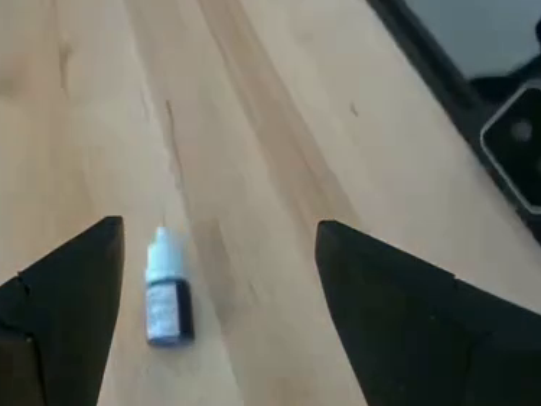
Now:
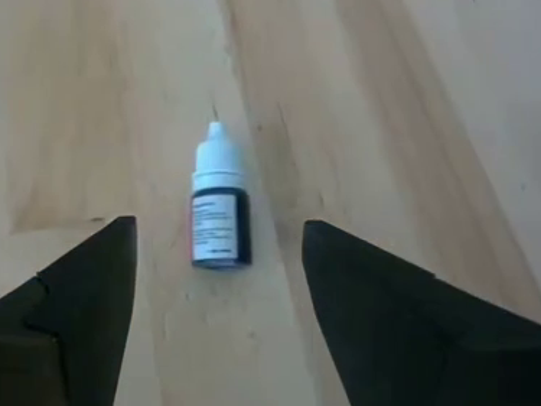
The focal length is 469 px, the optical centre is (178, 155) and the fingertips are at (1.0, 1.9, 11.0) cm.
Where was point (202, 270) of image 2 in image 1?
[156, 348]
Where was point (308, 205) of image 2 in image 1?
[240, 291]
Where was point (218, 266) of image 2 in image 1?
[168, 343]
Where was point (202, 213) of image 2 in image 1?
[153, 300]
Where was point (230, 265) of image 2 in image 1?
[176, 341]
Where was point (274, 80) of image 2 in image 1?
[208, 190]
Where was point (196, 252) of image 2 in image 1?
[150, 331]
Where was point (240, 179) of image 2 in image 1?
[182, 272]
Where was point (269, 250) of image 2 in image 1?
[209, 327]
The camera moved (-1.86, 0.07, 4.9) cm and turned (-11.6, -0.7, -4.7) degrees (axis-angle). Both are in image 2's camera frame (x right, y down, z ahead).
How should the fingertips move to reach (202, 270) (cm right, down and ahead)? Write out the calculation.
Match in image 1: (156, 348)
Lens distortion: small
With the camera's turn undone = (156, 348) rotated by (11.6, 0.7, 4.7) degrees = (152, 242)
Shift in x = 152 - 202 = -50 px
Pixels from centre = 152 - 178 = -26 px
Depth = (focal length · move right - pixels from centre · move ahead) / shift = (469 · (-1.86) - (-26) · 4.9) / (-50) = (-872.34 - (-127.4)) / (-50) = -744.94 / (-50) = 14.9 cm
Right of the camera = (x - centre x) · depth / focal length = (202 - 178) · 14.9 / 469 = 0.8 cm
Down from the camera = (y - centre y) · depth / focal length = (270 - 155) · 14.9 / 469 = 3.7 cm
Offset = (right, down, depth) - fingertips = (0.8, 3.7, 14.9) - (1.0, 1.9, 11.0) = (-0.2, 1.8, 3.9) cm
Would closing now pinch that exact spot? no
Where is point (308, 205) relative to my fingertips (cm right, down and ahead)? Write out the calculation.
Match in image 1: (240, 291)
Lens distortion: small
With the camera's turn undone = (240, 291) rotated by (11.6, 0.7, 4.7) degrees = (236, 197)
Shift in x = 236 - 308 = -72 px
Pixels from centre = 236 - 178 = 58 px
Depth = (focal length · move right - pixels from centre · move ahead) / shift = (469 · (-1.86) - 58 · 4.9) / (-72) = (-872.34 - 284.2) / (-72) = -1156.54 / (-72) = 16.1 cm
Right of the camera = (x - centre x) · depth / focal length = (308 - 178) · 16.1 / 469 = 4.5 cm
Down from the camera = (y - centre y) · depth / focal length = (205 - 155) · 16.1 / 469 = 1.7 cm
Offset = (right, down, depth) - fingertips = (4.5, 1.7, 16.1) - (1.0, 1.9, 11.0) = (3.5, -0.2, 5.1) cm
Would closing now pinch that exact spot? no
